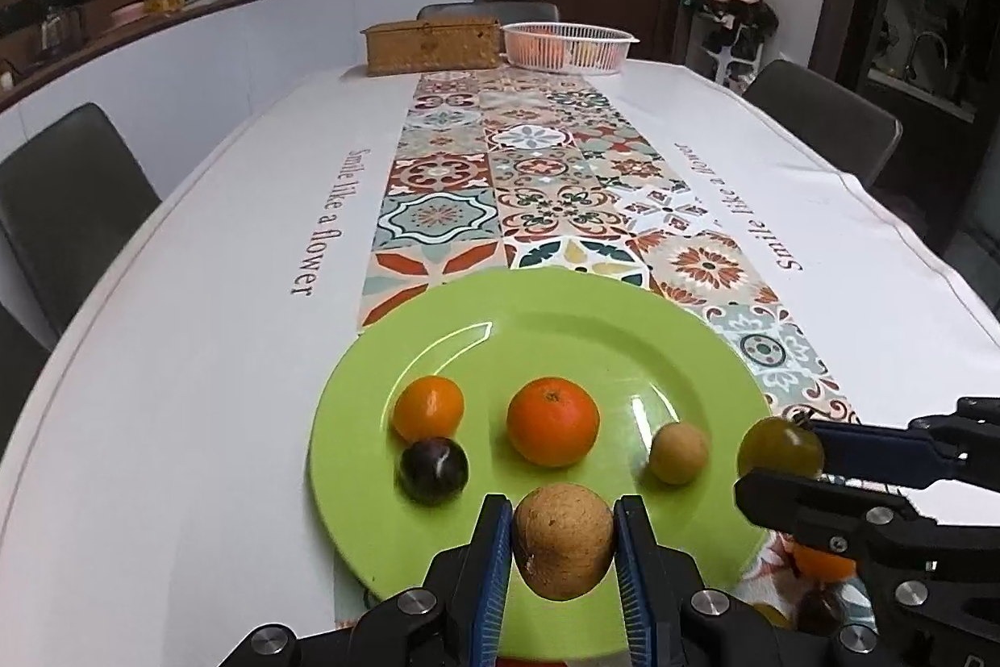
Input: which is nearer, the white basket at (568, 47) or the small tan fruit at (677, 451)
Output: The small tan fruit
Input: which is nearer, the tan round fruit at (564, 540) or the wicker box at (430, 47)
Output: The tan round fruit
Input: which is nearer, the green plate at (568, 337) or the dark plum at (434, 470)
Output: The dark plum
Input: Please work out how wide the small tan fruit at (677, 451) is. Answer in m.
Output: 0.026 m
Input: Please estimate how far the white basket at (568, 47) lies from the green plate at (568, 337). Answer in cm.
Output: 72.3 cm
